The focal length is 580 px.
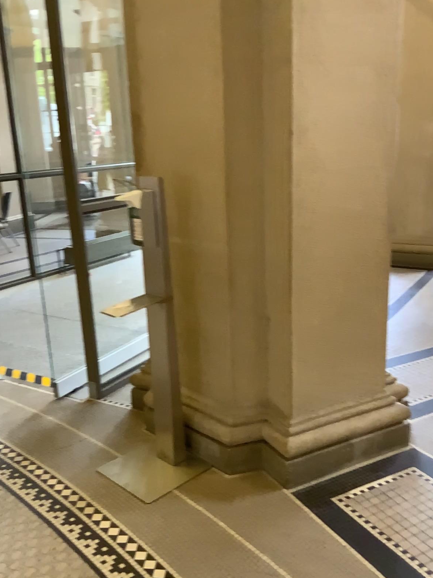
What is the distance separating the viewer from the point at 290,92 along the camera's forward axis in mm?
2245

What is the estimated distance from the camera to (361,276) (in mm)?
2603

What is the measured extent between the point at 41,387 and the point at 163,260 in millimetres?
1631

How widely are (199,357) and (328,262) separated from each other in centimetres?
77

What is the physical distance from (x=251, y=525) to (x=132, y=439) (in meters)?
0.92

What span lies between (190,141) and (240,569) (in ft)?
5.61

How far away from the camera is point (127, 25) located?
8.90 feet

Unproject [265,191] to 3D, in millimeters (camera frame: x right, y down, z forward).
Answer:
(203, -408, 2463)

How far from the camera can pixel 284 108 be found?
2.29 metres

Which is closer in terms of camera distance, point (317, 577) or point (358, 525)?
point (317, 577)

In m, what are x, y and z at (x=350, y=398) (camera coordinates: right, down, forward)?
(0.63, 0.51, 2.73)

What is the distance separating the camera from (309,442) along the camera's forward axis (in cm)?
259

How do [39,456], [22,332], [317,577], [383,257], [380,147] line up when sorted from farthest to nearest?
[22,332]
[39,456]
[383,257]
[380,147]
[317,577]

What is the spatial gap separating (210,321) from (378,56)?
1301mm

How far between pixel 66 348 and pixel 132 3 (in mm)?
2552

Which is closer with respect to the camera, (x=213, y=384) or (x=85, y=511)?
(x=85, y=511)

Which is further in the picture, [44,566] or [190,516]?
[190,516]

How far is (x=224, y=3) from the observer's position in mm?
2245

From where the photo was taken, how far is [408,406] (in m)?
3.26

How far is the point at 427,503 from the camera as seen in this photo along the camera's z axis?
2.41m

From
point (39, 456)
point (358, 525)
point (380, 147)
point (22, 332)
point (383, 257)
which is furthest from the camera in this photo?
point (22, 332)

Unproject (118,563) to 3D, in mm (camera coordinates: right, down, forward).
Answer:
(-358, 1009, 2115)

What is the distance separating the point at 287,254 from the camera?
2409 millimetres
